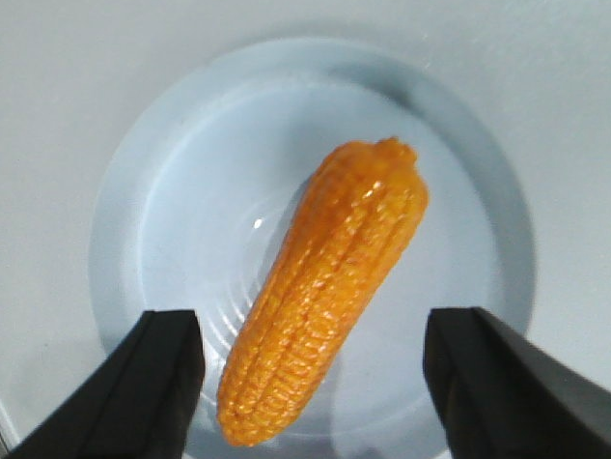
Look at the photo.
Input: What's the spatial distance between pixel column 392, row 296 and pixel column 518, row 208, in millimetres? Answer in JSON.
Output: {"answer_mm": 61}
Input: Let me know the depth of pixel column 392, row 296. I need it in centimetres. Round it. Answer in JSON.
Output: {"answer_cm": 20}
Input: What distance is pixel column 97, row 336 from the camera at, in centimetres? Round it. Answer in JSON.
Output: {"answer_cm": 23}
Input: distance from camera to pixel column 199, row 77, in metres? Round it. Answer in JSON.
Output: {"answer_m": 0.20}
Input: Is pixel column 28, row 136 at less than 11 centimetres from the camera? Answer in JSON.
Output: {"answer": false}
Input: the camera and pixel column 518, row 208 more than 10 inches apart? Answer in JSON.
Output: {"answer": false}
